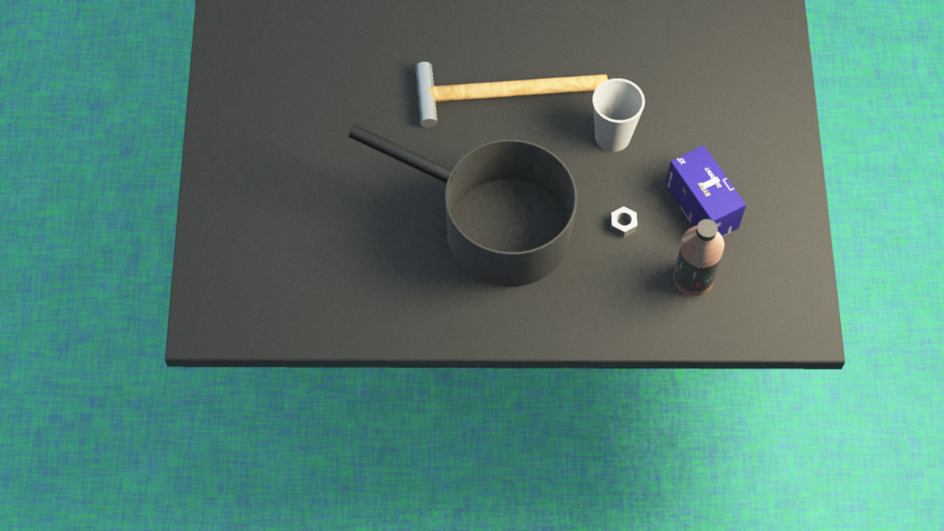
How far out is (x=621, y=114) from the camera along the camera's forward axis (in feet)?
9.190

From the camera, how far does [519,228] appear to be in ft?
8.953

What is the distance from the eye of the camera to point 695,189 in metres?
2.682

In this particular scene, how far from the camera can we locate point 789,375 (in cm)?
328.6

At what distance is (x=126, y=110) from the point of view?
3.535 metres

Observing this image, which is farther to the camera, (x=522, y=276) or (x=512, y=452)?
(x=512, y=452)

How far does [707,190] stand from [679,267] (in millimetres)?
135

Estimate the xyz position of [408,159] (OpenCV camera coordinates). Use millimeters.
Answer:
(-96, -161, 2644)

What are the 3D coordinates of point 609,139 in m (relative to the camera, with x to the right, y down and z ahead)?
(0.219, -0.200, 2.762)

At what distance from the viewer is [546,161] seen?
268.7 cm

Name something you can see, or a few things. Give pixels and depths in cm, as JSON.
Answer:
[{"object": "bottle", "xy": [698, 259], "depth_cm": 258.1}, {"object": "box", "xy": [704, 191], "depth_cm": 268.2}]

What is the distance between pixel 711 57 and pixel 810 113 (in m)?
0.191

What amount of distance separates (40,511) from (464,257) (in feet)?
3.334

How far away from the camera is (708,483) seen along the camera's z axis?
3184 millimetres

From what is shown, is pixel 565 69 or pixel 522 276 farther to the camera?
pixel 565 69

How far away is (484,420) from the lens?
127.31 inches

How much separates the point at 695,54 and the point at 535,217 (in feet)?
1.364

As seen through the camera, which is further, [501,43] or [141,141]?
[141,141]
